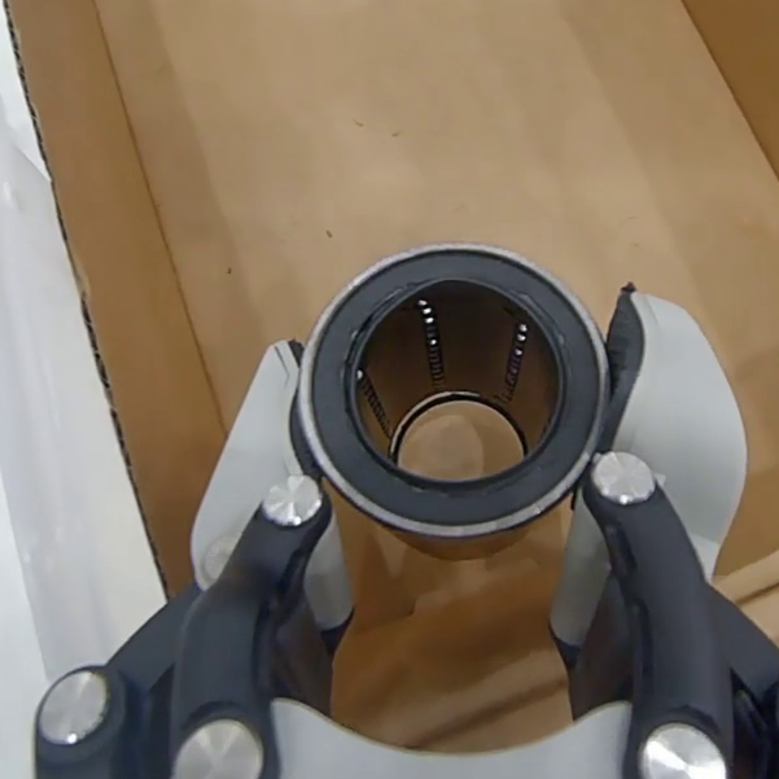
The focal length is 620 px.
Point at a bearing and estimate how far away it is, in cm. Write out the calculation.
Pixel: (325, 415)
Edge pixels: (301, 379), (604, 409)
Size in pixels = sqrt((604 - 301)^2 + (409 - 379)^2) = 304 px
True size: about 5.2 cm
Depth = focal length * true size / size in pixels = 620 * 5.2 / 304 = 10.6 cm
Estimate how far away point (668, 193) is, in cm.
20.8
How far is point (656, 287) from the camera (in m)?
0.201
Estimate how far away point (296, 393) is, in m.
0.108
